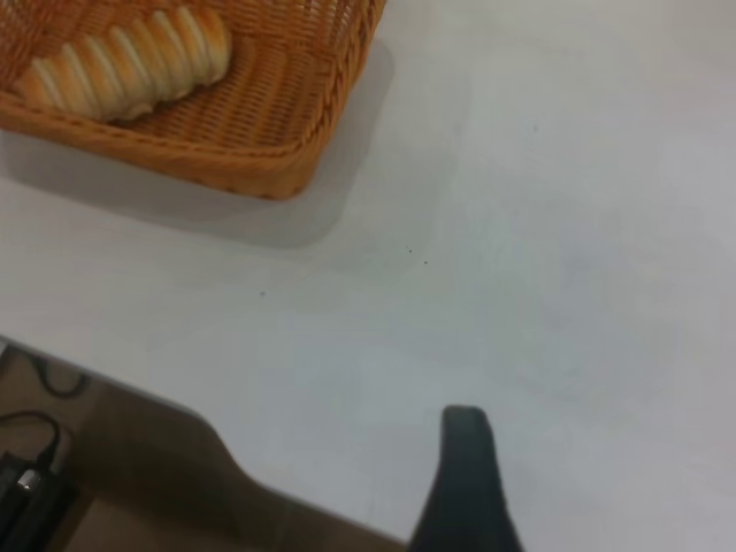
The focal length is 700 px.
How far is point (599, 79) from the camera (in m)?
0.541
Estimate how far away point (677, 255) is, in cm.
47.9
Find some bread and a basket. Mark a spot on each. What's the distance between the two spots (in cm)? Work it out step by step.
Bread: at (127, 68), depth ≈ 46.3 cm
Basket: at (289, 125), depth ≈ 50.4 cm
Gap in the image plane ≈ 10.5 cm
Depth gap = 50.4 − 46.3 = 4.1 cm
Total distance = √(gap in the image plane² + depth gap²) = √(10.5² + 4.1²) = 11.3 cm
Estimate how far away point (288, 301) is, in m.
0.458
